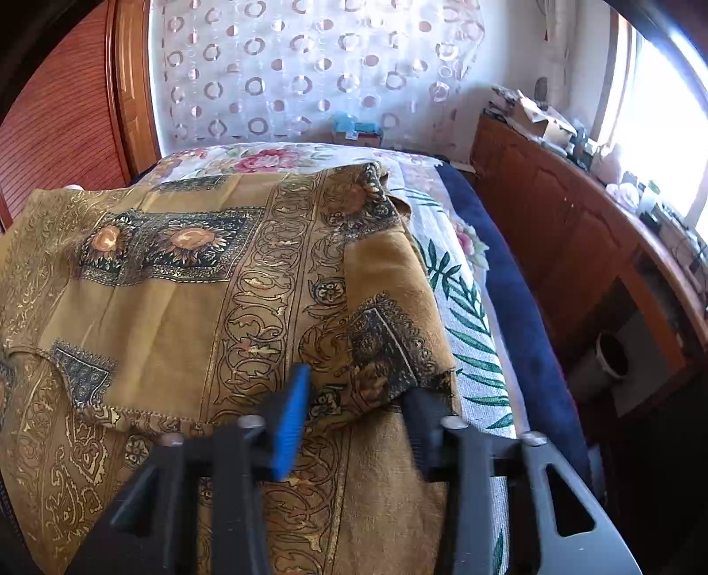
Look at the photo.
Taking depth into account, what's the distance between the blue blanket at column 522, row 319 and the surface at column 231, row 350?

56.4 centimetres

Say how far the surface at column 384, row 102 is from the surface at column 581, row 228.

136.8 centimetres

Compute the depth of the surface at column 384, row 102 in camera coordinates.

142.9 centimetres

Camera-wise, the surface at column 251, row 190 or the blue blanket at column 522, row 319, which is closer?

the surface at column 251, row 190

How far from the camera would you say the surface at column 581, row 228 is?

79.4 centimetres

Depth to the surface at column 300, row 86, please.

133.7 centimetres

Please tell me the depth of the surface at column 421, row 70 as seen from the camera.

122.4 centimetres

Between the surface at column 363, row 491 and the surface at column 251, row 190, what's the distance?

24.5 centimetres

